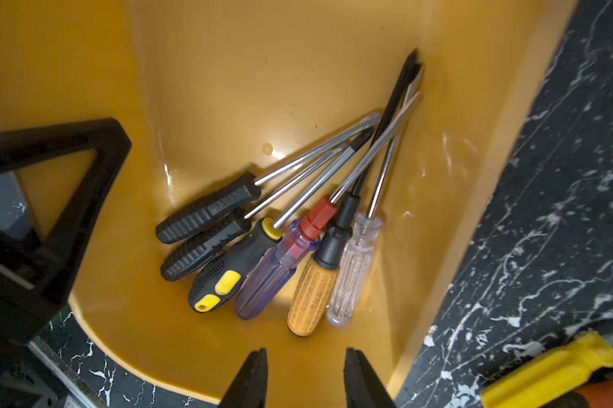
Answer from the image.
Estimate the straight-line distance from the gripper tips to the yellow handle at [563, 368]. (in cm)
14.3 centimetres

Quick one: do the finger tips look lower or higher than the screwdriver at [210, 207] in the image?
lower

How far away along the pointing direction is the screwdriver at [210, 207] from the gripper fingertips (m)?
0.074 metres

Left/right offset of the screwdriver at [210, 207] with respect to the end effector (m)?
left by 0.057 metres

